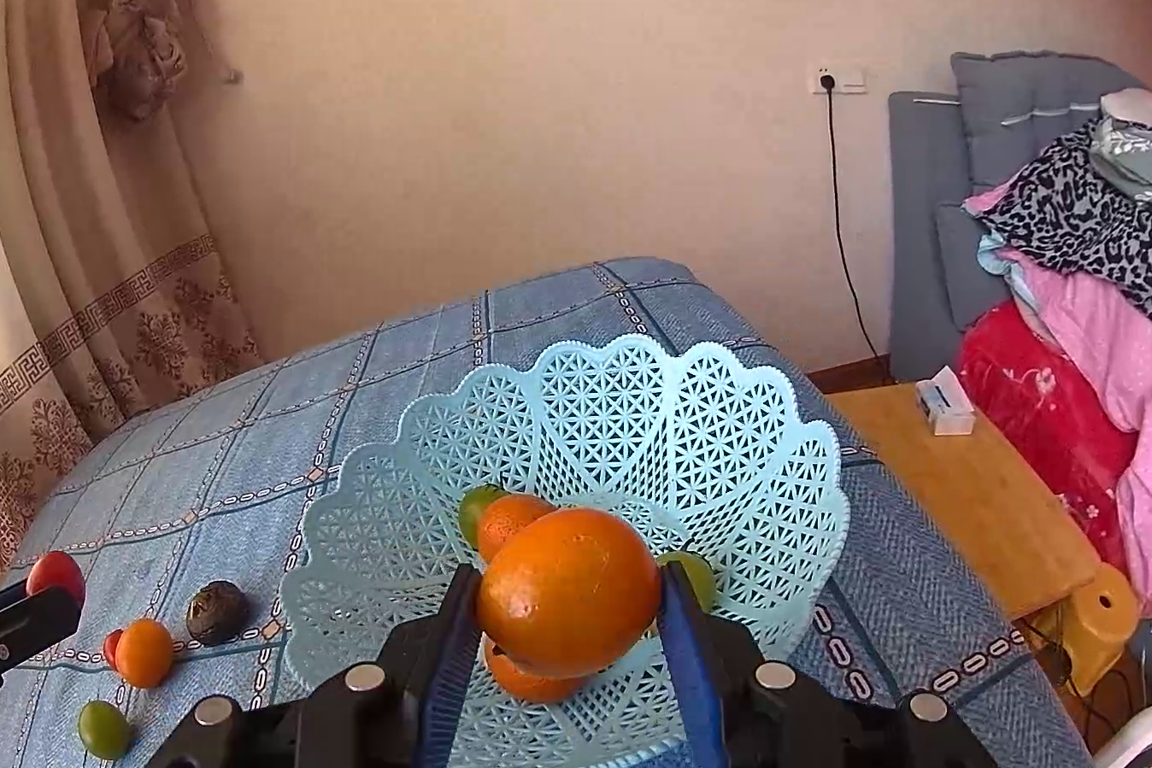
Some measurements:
Operator: Quick check: is the orange @ 572,589 narrow enough for fingers that open to 50 millimetres? Answer in JSON.
Robot: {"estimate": true}
Operator: which way does the small white box @ 947,405 need to move to get to the orange @ 572,589? left or right? Answer in JSON.
Robot: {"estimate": "left"}
Operator: To reach the light-blue lattice basket @ 700,447, does the small white box @ 947,405 need to go left or right, judging by the image? Answer in JSON.
Robot: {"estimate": "left"}
Operator: Toward the orange @ 572,589 in the image: is the light-blue lattice basket @ 700,447 moved up or down? Answer in JSON.
Robot: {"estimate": "down"}
Operator: Should the small white box @ 947,405 go down or up in the frame in order to reach the orange @ 572,589? Answer in JSON.
Robot: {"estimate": "down"}
Operator: Is the small white box @ 947,405 positioned nearer to the camera than the light-blue lattice basket @ 700,447, or farther away from it? Answer with closer or farther. Answer in JSON.
Robot: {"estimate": "farther"}
Operator: So to get the small white box @ 947,405 to the orange @ 572,589, are we moving it closer to the camera or farther from the camera? Answer in JSON.
Robot: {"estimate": "closer"}
